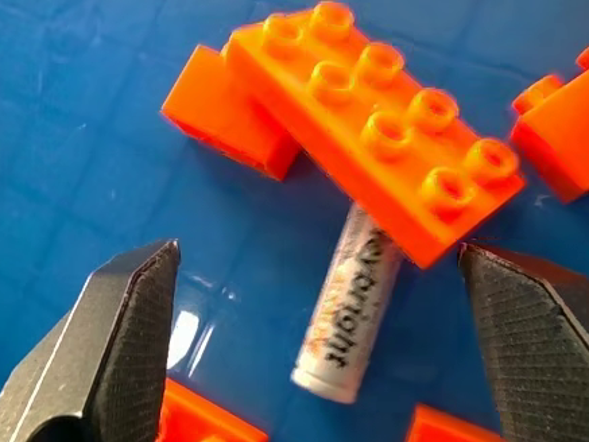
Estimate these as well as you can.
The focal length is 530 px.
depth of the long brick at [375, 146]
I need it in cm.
10.1
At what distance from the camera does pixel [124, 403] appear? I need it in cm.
6.7
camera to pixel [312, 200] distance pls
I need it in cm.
13.3
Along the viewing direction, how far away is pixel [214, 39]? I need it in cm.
15.0
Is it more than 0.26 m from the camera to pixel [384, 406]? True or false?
false
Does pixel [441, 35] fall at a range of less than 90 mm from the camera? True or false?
false
